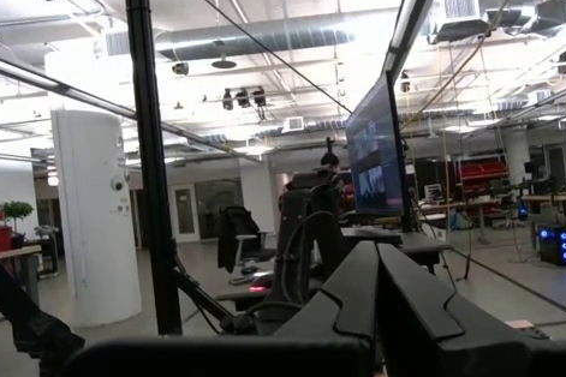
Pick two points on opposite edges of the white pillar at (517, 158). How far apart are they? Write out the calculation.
Physical size ≈ 69.7 cm
Endpoints: (514, 131), (521, 181)
Size in pixels = √((521 - 514)² + (181 - 131)²) = 50 px
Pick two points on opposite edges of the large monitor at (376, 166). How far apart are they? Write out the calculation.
Physical size ≈ 41.6 cm
Endpoints: (367, 92), (383, 213)
Size in pixels = √((383 - 367)² + (213 - 92)²) = 122 px
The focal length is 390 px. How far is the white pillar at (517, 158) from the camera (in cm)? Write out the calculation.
Distance from the camera = focal length · physical size / size in pixels = 390 · 69.7 / 50 = 543.7 cm
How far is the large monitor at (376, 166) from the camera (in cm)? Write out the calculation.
Distance from the camera = focal length · physical size / size in pixels = 390 · 41.6 / 122 = 133.0 cm
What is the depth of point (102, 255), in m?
3.598
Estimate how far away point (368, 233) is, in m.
1.404
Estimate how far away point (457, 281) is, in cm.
441.6
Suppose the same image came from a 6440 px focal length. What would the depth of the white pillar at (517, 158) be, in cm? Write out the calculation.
Distance from the camera = focal length · physical size / size in pixels = 6440 · 69.7 / 50 = 8977.4 cm
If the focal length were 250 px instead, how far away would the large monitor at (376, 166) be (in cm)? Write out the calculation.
Distance from the camera = focal length · physical size / size in pixels = 250 · 41.6 / 122 = 85.2 cm
